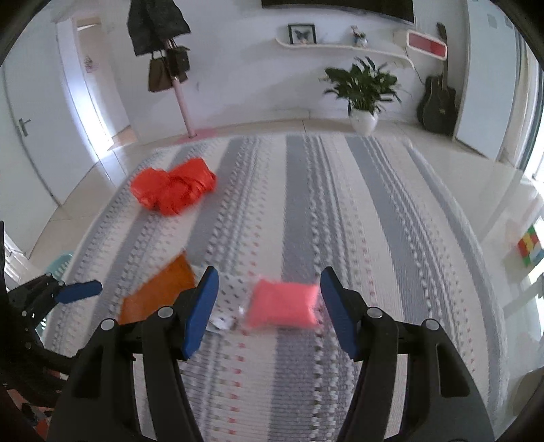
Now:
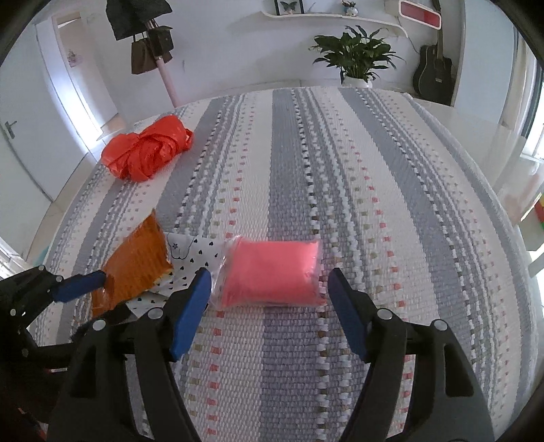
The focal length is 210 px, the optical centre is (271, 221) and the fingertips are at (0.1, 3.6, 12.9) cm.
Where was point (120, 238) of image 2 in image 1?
[153, 266]
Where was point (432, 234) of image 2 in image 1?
[409, 277]
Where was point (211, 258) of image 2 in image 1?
[239, 291]
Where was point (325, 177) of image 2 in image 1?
[328, 229]
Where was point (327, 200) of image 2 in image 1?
[328, 249]
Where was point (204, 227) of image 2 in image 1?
[230, 265]
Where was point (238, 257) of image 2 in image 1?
[259, 291]
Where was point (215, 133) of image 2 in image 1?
[236, 178]
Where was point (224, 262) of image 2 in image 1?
[248, 295]
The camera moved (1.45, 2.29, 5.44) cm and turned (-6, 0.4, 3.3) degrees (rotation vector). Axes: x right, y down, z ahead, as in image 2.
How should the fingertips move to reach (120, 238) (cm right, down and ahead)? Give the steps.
Match in image 1: (153, 266)
Lens distortion: too large to triangulate
Depth ≈ 18.8 cm
Right of the camera ≈ -16.8 cm
Down from the camera ≈ 1.9 cm
Offset = (right, down, depth) - fingertips = (-16.8, 1.9, 18.8) - (0.1, 3.6, 12.9) = (-16.9, -1.7, 5.9) cm
If I closed now, would that point be between the fingertips? no
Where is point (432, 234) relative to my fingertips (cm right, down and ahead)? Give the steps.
Match in image 1: (409, 277)
Lens distortion: too large to triangulate
Depth ≈ 14.3 cm
Right of the camera ≈ 14.0 cm
Down from the camera ≈ 1.2 cm
Offset = (right, down, depth) - fingertips = (14.0, 1.2, 14.3) - (0.1, 3.6, 12.9) = (13.9, -2.4, 1.4) cm
If I closed now, would that point be between the fingertips? no
